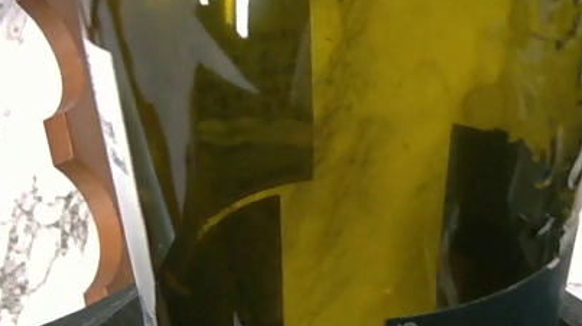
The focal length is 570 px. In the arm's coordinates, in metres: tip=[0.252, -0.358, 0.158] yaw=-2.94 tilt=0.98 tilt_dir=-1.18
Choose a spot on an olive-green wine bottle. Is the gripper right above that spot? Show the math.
Olive-green wine bottle: at (340, 144)
Spot straight below the gripper: (436, 266)
Offset right in the image ≈ 0.027 m (measured in the arm's xy plane; from this camera angle, the point appears left of the landing spot)
Offset up in the image ≈ 0.020 m
Image right, in the arm's axes = (cos(yaw), sin(yaw)) = (cos(-2.94), sin(-2.94)) = (-0.980, -0.200)
Image up, in the arm's axes = (-sin(yaw), cos(yaw)) = (0.200, -0.980)
Move = offset right · image right + offset up · image up = 0.027 · (-0.980, -0.200) + 0.020 · (0.200, -0.980) = (-0.022, -0.025) m
Goal = tip + move = (0.252, -0.358) + (-0.022, -0.025) = (0.230, -0.383) m
Distance to move = √((-0.022)² + (-0.025)²) = 0.033 m
Lined up (within 0.02 m)? 0.033 ≥ 0.02, so no
